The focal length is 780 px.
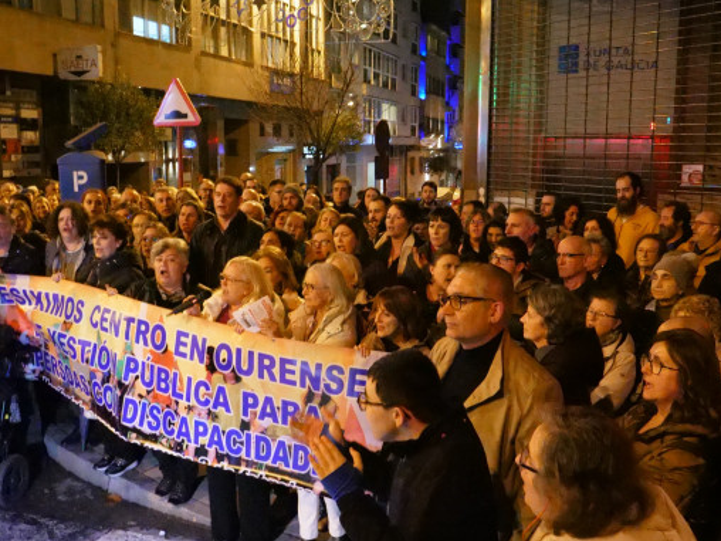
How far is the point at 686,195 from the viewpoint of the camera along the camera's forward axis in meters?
11.3

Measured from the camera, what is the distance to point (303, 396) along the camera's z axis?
4.44 meters

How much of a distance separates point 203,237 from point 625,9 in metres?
8.22

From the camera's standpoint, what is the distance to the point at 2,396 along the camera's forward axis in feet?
18.0

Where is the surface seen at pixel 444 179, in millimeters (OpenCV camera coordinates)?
(7169, -7699, 65843)

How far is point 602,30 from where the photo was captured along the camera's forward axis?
12425mm

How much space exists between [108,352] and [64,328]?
2.13 ft

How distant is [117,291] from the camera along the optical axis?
18.8 feet

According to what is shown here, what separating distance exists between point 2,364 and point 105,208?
370 cm

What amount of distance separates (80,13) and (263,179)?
1412cm

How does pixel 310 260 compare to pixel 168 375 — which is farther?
pixel 310 260

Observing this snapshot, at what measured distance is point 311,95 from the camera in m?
30.9

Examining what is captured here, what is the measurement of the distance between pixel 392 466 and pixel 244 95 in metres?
33.2

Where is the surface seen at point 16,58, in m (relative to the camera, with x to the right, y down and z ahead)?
(-9.85, -6.05, 22.35)

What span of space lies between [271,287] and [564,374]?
2.21 m

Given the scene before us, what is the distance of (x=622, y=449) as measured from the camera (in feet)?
6.98

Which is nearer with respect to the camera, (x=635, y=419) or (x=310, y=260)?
(x=635, y=419)

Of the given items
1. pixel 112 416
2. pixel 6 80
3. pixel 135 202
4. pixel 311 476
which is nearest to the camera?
pixel 311 476

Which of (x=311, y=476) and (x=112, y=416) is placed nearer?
(x=311, y=476)

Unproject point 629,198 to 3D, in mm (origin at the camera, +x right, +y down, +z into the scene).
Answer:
(3012, -810, 8674)

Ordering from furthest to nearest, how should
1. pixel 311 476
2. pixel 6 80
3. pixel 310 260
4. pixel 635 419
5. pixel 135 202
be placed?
pixel 6 80 > pixel 135 202 > pixel 310 260 > pixel 311 476 > pixel 635 419

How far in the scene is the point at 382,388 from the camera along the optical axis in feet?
8.55

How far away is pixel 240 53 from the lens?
114ft
